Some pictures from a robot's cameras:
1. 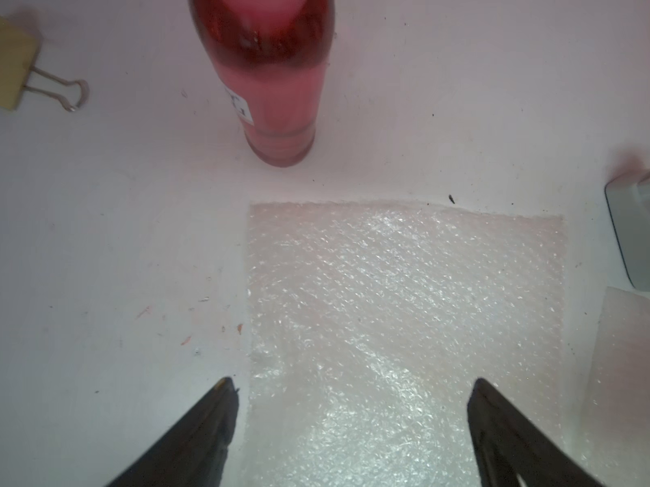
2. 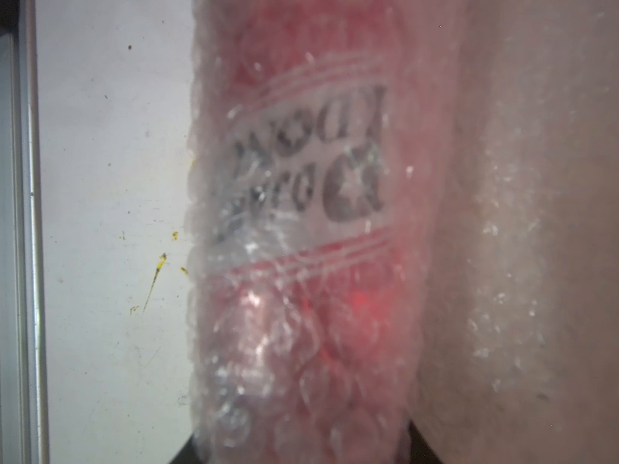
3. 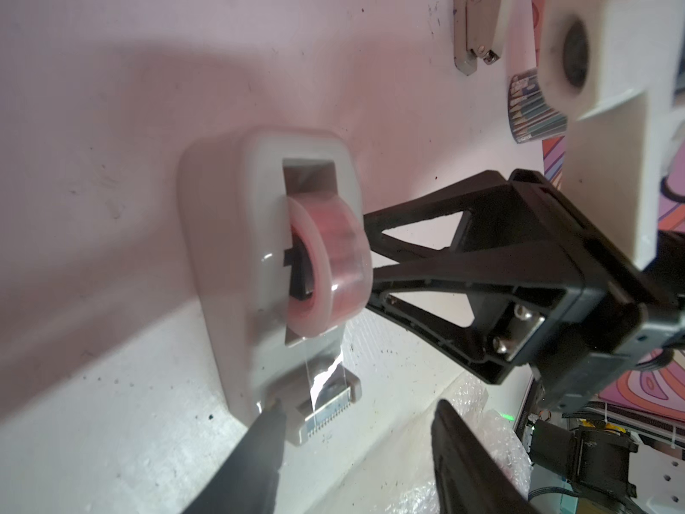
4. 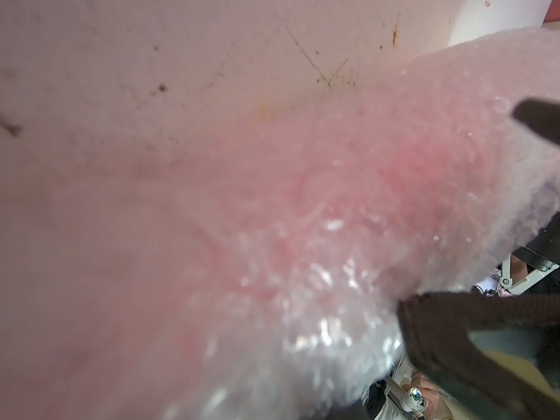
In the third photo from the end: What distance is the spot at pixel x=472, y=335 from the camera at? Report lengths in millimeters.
91 millimetres.
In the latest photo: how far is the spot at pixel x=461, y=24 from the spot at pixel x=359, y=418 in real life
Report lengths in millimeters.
I'd say 195 millimetres.
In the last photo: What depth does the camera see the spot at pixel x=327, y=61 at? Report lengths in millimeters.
Its depth is about 91 millimetres.
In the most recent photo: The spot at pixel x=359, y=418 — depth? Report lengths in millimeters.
I'd say 62 millimetres.
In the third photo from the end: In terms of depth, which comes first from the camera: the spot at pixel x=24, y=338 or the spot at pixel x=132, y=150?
I'd say the spot at pixel x=132, y=150.
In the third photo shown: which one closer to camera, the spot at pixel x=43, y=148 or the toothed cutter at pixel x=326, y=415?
The spot at pixel x=43, y=148 is closest.
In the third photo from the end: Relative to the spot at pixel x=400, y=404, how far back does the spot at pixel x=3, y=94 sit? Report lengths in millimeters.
76 millimetres more distance.
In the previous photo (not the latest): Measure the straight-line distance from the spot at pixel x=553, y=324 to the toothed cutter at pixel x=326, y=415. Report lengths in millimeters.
Best guess: 96 millimetres.
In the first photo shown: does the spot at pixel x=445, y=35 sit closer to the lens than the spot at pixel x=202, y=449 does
No
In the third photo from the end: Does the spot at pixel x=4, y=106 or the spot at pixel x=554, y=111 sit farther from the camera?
The spot at pixel x=4, y=106, by depth.
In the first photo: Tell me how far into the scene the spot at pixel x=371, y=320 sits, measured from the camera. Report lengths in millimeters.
236 millimetres.
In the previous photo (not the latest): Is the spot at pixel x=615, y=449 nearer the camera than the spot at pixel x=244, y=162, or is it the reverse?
The nearer one is the spot at pixel x=244, y=162.
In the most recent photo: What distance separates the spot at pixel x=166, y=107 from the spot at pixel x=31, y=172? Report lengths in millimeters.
~25 millimetres
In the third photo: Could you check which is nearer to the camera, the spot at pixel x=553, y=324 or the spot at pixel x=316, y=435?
Should be the spot at pixel x=553, y=324.
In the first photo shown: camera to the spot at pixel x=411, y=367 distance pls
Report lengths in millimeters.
240 millimetres or so.
